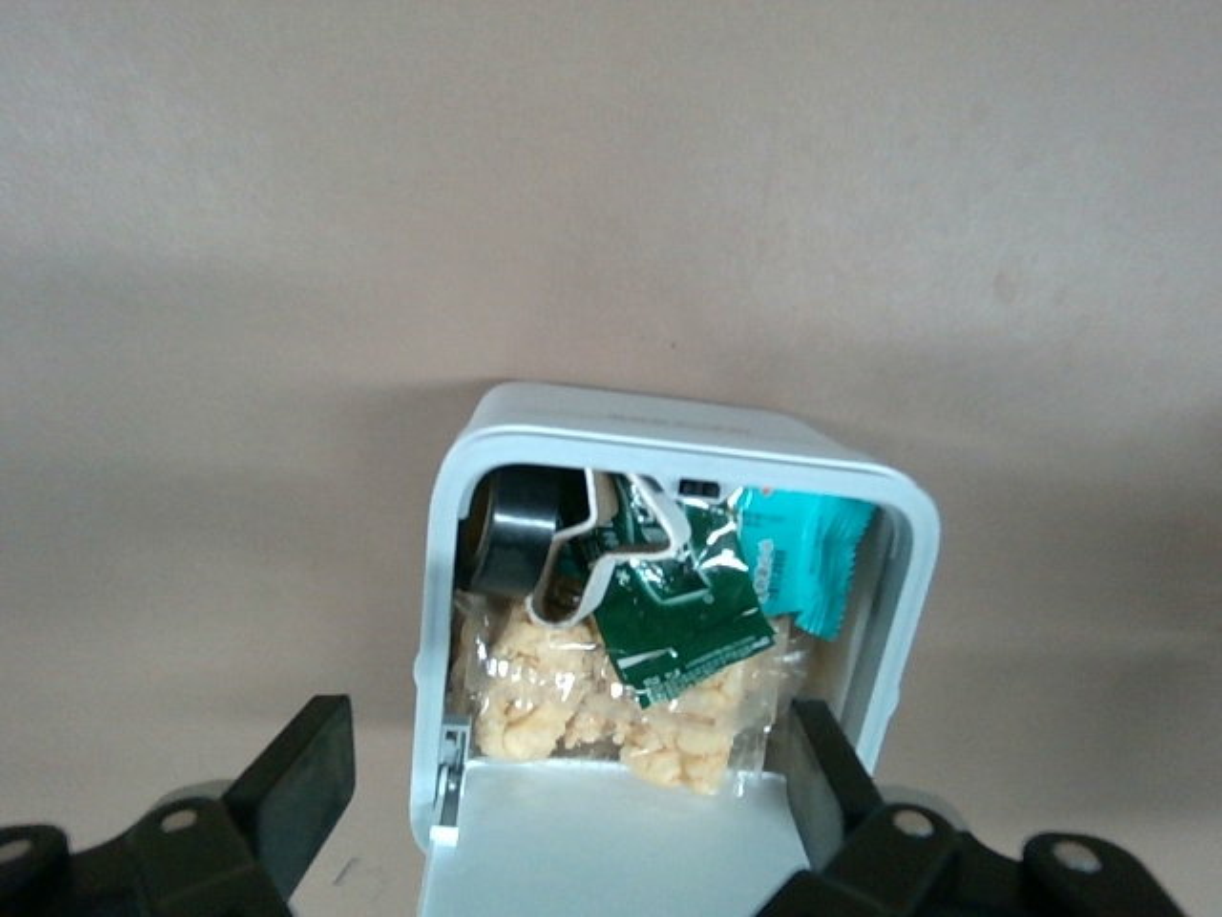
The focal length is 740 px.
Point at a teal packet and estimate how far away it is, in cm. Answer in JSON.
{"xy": [810, 556], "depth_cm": 23.7}
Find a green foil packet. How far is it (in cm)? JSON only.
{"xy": [676, 623], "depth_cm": 23.6}
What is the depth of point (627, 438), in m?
0.20
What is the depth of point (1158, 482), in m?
0.36
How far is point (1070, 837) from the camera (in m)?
0.10
